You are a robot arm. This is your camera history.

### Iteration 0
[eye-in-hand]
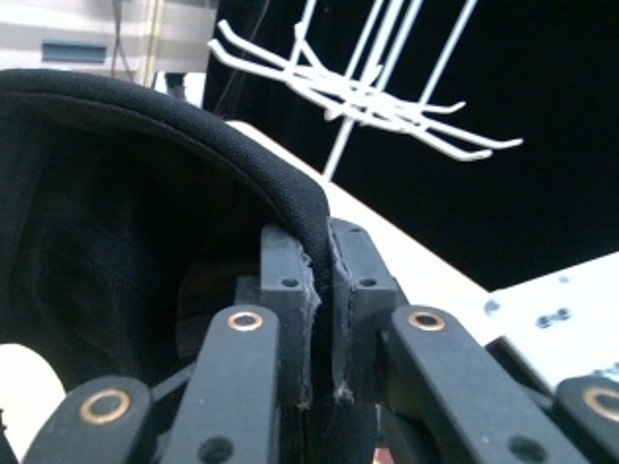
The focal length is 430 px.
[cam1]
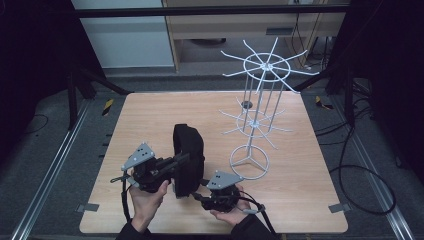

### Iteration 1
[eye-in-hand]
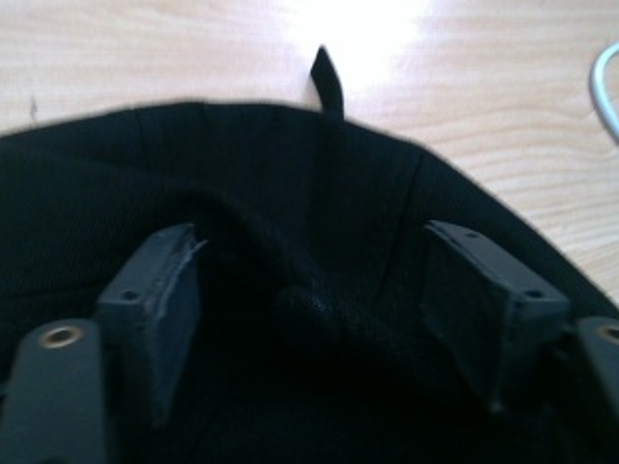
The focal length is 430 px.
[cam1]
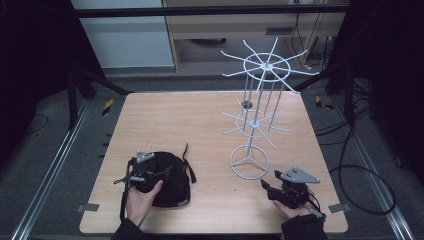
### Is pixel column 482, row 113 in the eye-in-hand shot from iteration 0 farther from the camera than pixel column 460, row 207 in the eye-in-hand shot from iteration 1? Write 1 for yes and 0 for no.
1

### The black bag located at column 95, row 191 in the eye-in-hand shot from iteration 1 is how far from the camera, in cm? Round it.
11 centimetres

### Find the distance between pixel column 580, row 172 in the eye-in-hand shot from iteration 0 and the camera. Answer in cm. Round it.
109 centimetres

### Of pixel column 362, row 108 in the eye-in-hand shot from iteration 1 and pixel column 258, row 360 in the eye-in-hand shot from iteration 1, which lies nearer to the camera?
pixel column 258, row 360 in the eye-in-hand shot from iteration 1

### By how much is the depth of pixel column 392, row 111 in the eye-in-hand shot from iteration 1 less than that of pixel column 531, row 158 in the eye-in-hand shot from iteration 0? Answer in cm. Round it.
91 centimetres

